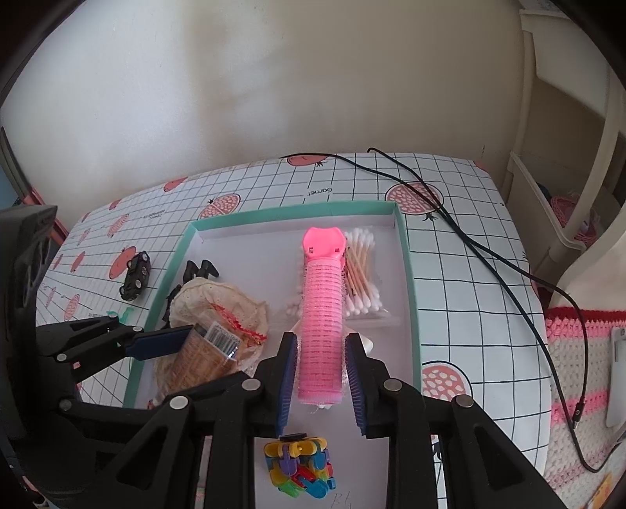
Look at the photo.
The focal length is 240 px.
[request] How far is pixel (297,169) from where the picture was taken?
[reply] Its depth is about 32.2 cm.
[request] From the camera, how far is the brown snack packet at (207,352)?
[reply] 12.9 cm.
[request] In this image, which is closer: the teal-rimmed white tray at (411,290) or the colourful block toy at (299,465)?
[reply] The colourful block toy.
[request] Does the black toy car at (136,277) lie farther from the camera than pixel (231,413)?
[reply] yes
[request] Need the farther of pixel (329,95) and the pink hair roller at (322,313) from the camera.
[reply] I'd go with pixel (329,95).
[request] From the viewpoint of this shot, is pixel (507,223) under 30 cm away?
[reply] yes
